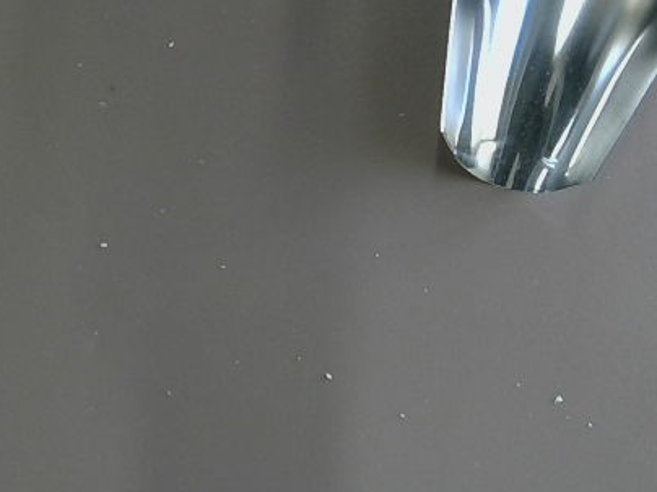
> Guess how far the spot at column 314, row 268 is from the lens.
Around 33.9 centimeters.
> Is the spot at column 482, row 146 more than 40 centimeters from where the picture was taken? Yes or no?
No.
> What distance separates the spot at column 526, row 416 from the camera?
Around 32.8 centimeters.
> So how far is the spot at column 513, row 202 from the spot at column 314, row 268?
Around 9.3 centimeters.
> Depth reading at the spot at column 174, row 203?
Around 34.7 centimeters.
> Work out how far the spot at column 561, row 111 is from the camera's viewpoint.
Around 30.4 centimeters.
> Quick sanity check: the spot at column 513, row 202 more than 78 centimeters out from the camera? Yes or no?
No.
